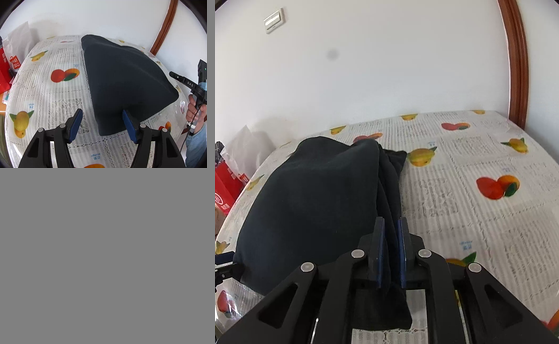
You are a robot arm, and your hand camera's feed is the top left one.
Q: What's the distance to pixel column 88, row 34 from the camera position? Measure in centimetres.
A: About 42.3 centimeters
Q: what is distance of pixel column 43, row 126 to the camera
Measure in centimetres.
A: About 10.9 centimeters
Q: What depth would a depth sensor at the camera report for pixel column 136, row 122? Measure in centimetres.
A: About 8.0 centimeters
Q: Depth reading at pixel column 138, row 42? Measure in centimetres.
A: About 56.5 centimeters
